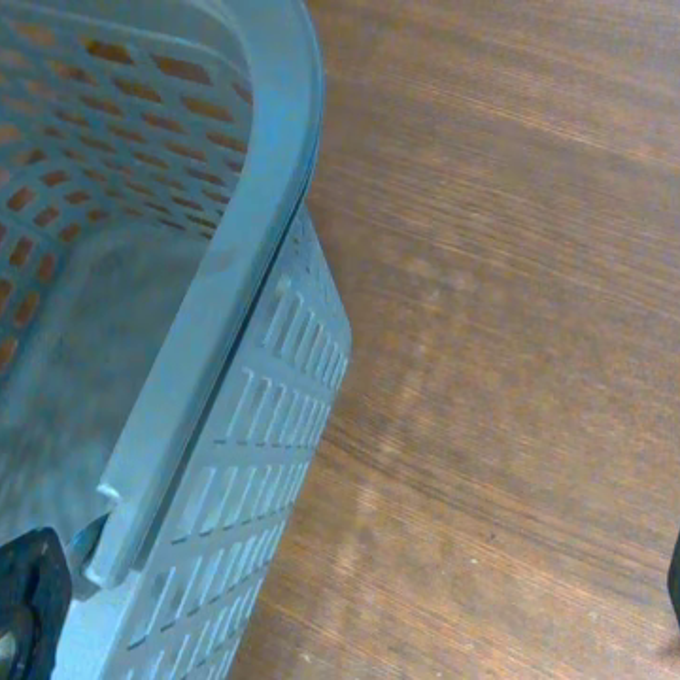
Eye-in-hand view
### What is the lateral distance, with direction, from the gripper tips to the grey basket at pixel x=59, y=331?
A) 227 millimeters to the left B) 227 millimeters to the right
A) 227 millimeters to the left

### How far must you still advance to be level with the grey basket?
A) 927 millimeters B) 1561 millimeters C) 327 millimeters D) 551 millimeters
C) 327 millimeters

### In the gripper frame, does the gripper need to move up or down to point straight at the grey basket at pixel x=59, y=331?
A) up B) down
B) down

